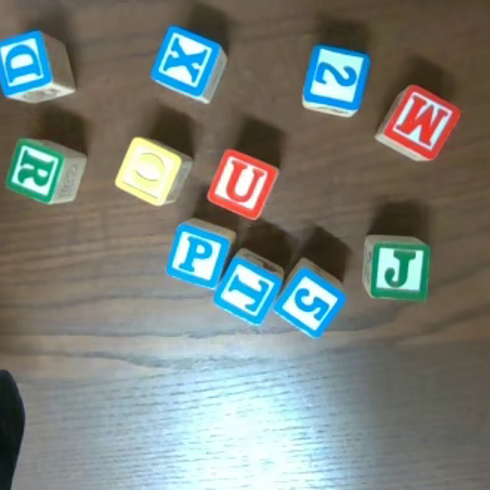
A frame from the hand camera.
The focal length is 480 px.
> Move the jaws to point at the blue cube at (x=192, y=58): how far each way?
1: right by 1.2 in; up by 1.7 in 2: left by 1.2 in; down by 1.7 in 3: right by 1.2 in; down by 1.7 in 4: left by 1.2 in; up by 1.7 in
4: left by 1.2 in; up by 1.7 in
> Move the jaws to point at the blue block at (x=337, y=72): how far each way?
1: right by 1.8 in; down by 1.5 in 2: right by 1.8 in; up by 1.5 in 3: left by 1.8 in; up by 1.5 in 4: left by 1.8 in; down by 1.5 in
2: right by 1.8 in; up by 1.5 in
> How far away along the pointing direction is the yellow block at (x=156, y=165) from the gripper fingertips?
1: 2.2 in 2: 3.2 in 3: 7.1 in 4: 4.8 in
3: 7.1 in
> What distance separates the blue cube at (x=192, y=58) from the camera?
1: 10.1 in 2: 17.5 in
1: 10.1 in
> how far ahead of the gripper tips is the blue block at (x=337, y=72) along its axis
1: 3.4 in 2: 7.4 in
2: 7.4 in
